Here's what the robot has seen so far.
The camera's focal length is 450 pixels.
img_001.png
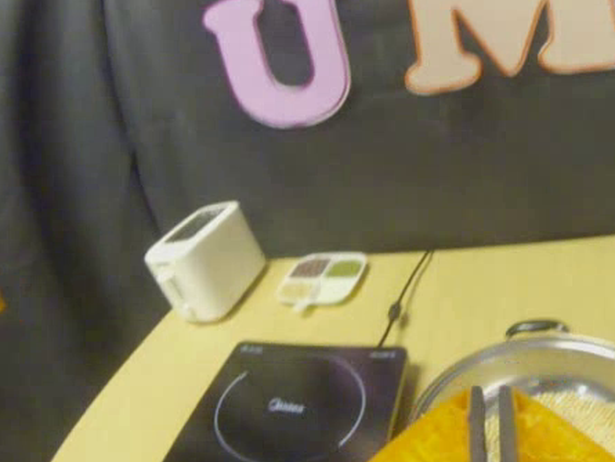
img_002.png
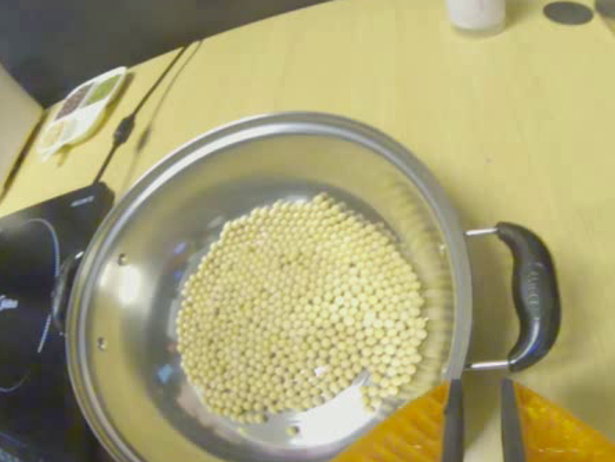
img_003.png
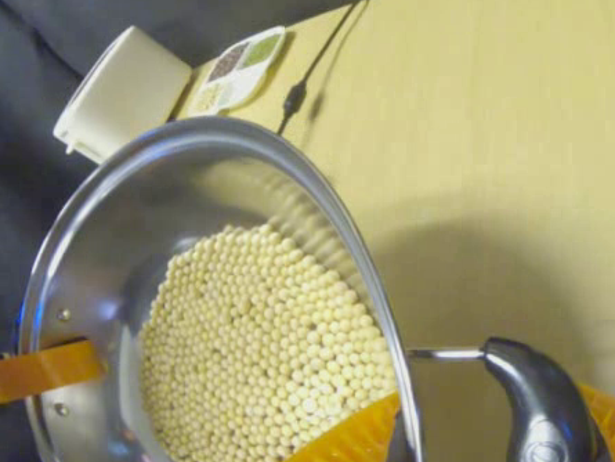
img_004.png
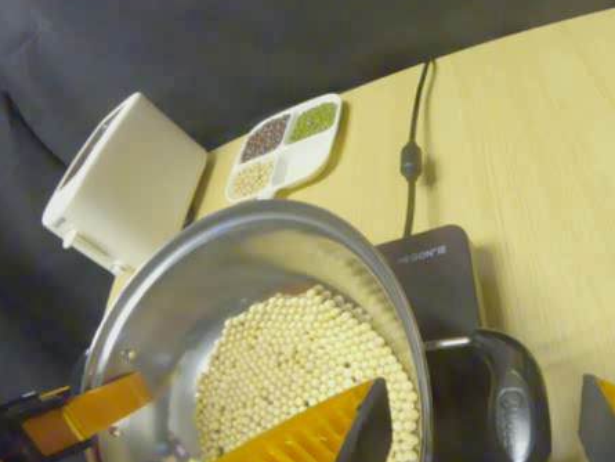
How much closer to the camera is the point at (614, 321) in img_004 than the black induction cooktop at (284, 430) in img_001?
9.3 in
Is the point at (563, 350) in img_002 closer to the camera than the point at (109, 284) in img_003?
yes
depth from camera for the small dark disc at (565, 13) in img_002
14.3 in
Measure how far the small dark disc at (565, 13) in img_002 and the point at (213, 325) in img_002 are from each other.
18.9 in
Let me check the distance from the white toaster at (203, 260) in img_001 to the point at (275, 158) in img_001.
9.6 in
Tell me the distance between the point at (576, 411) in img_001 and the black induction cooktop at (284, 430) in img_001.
12.6 in
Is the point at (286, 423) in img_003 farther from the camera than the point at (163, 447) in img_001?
no
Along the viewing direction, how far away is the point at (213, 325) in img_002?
12.7 in
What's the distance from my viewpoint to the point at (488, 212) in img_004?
12.5 in
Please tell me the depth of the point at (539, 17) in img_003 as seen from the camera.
13.2 in
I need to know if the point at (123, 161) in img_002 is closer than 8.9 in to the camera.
no
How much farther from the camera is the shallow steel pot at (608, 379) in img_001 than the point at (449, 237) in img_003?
2.5 in
